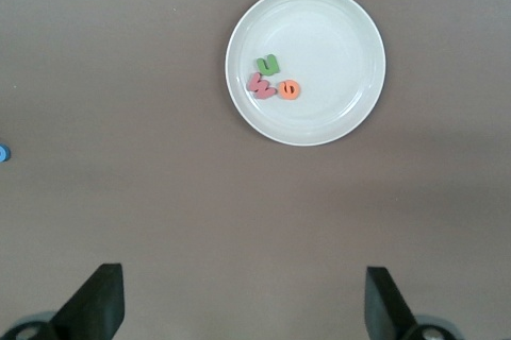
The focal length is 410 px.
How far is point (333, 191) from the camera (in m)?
0.575
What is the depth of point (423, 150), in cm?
55.8
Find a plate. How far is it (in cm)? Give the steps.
Pixel: (326, 44)
Endpoints: (225, 65), (385, 65)
Span in pixels = 385 − 225 = 160 px
Actual span ≈ 19.9 cm
Depth = focal length × actual span ÷ span in pixels = 410 × 19.9 ÷ 160 = 51.0 cm
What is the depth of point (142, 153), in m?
0.566
